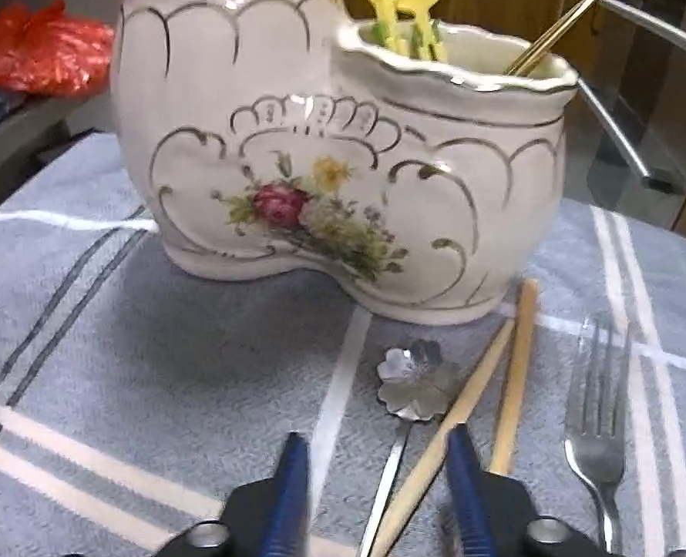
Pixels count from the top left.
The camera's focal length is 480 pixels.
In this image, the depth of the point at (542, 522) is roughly 7 cm.
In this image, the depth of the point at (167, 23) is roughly 12 cm.
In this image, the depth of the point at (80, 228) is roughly 22 cm.
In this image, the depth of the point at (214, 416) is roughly 14 cm.
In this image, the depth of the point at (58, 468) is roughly 12 cm.
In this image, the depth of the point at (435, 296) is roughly 16 cm.
